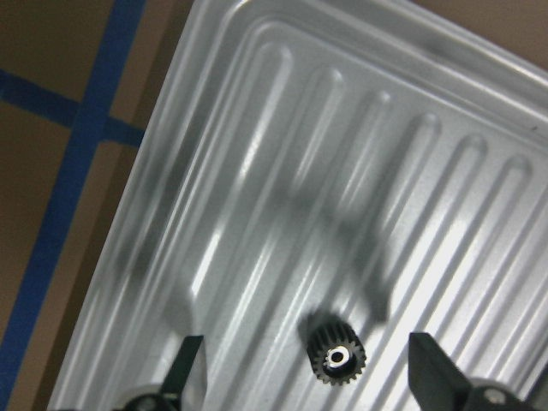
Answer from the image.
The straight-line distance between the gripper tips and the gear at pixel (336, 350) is 1.4 cm.
